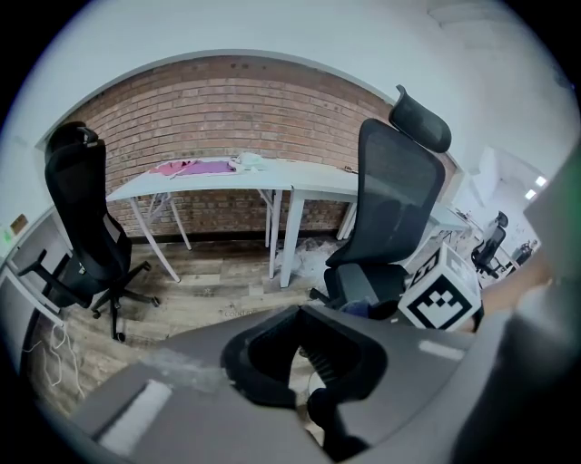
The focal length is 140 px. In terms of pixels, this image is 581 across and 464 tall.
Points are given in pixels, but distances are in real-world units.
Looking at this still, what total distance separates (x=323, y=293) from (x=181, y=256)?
4.065 ft

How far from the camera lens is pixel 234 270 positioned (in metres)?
1.005

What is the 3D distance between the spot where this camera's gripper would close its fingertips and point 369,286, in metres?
0.273

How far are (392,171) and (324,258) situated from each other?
2.764 feet

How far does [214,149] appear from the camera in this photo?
0.741 m

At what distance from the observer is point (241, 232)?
48.21 inches

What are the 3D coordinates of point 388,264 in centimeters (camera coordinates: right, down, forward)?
(50.7, 13.4, 64.7)

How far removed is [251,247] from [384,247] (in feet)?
3.437

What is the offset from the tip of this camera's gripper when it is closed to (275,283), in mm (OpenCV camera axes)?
(-153, 275, 876)

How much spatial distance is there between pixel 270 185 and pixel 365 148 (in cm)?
32.0

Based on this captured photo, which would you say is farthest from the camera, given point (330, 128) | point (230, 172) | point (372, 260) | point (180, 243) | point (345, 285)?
point (180, 243)

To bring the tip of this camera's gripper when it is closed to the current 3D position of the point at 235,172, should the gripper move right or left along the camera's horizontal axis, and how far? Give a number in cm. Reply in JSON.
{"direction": "left", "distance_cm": 24.4}

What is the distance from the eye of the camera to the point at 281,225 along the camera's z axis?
1297 mm

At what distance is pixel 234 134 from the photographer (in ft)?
2.357

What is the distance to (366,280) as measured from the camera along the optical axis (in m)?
0.322

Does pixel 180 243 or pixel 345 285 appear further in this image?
pixel 180 243

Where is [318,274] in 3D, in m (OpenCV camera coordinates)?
(0.182, 0.274, 1.045)

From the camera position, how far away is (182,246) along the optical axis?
1.072 meters

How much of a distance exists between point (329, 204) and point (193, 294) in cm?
135.2

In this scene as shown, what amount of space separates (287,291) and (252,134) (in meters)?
1.112

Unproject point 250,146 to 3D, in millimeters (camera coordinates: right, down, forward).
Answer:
(-304, -633, 796)

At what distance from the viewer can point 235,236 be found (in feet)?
4.054

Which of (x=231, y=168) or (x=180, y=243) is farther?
(x=180, y=243)

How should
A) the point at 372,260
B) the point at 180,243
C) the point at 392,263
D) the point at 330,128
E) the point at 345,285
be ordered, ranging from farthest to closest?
the point at 180,243 > the point at 330,128 > the point at 392,263 > the point at 372,260 > the point at 345,285

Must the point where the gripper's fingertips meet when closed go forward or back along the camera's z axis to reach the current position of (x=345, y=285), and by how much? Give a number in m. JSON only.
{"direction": "forward", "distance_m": 0.198}

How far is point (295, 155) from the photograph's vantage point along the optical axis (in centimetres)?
90.5
